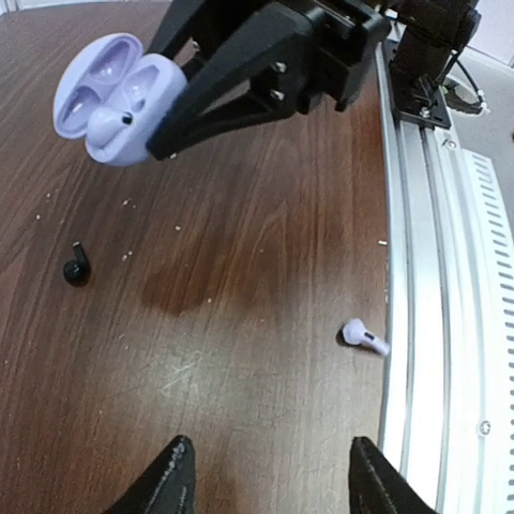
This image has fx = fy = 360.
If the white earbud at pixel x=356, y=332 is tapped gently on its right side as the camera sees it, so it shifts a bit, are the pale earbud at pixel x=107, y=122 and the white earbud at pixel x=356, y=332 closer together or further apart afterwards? closer together
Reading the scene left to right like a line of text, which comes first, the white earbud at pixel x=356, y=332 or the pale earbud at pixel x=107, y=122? the pale earbud
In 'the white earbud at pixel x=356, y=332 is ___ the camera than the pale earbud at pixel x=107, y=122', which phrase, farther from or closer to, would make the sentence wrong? closer to
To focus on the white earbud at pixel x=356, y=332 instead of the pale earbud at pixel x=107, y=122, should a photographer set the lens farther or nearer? farther
